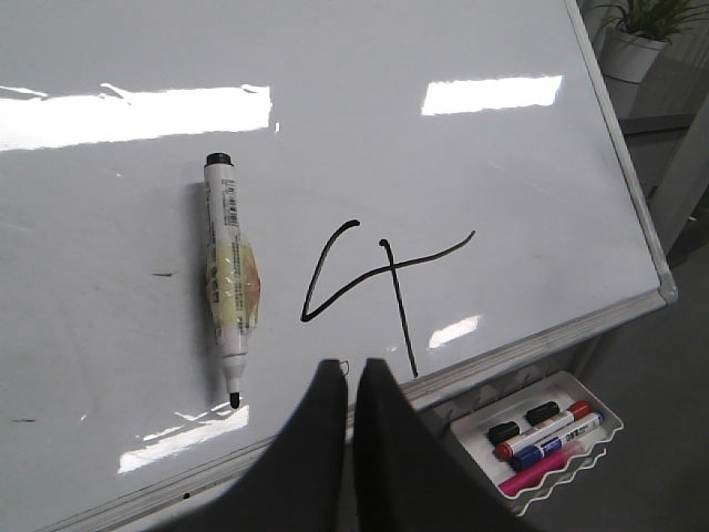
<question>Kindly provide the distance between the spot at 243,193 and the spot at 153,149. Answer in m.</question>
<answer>0.055 m or so.</answer>
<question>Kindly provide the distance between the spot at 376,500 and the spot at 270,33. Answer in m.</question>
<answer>0.337 m or so.</answer>
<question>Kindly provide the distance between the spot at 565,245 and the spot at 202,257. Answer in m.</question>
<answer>0.321 m or so.</answer>
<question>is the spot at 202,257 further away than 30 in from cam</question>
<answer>No</answer>
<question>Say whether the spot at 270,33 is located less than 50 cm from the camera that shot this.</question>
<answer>Yes</answer>
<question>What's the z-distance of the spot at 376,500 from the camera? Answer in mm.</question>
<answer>Somewhere near 81 mm.</answer>
